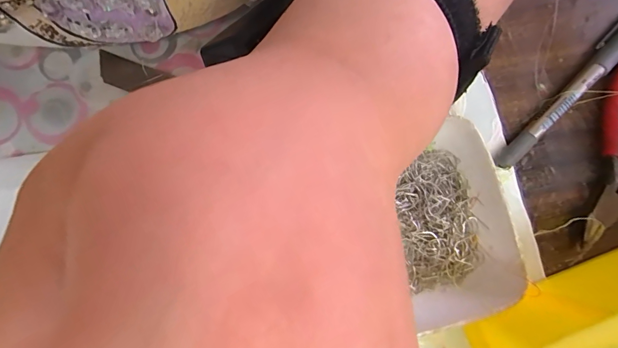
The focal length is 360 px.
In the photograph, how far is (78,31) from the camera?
0.182 metres

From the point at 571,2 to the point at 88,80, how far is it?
291mm

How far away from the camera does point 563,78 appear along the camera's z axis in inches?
8.31

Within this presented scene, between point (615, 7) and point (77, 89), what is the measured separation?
1.064 feet

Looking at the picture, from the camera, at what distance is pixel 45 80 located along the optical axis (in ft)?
0.662

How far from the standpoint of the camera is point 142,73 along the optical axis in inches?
7.96

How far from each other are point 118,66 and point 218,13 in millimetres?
72

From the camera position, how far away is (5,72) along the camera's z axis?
7.87 inches

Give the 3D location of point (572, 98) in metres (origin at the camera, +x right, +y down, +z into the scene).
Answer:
(0.145, -0.042, 0.204)

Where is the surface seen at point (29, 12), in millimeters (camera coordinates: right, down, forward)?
(-142, -82, 173)

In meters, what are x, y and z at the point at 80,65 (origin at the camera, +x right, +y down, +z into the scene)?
(-0.134, -0.063, 0.202)

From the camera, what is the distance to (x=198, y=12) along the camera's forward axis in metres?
0.170

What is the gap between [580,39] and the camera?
0.219 m

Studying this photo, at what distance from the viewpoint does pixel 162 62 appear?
206mm

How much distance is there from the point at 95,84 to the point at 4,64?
0.177 feet

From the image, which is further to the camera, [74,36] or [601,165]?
[601,165]

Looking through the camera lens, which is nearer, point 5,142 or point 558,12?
point 5,142

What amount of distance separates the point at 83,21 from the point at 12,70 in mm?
63

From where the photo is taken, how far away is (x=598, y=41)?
0.708 feet

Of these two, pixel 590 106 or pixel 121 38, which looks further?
pixel 590 106

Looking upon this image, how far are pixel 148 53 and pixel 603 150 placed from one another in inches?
10.44
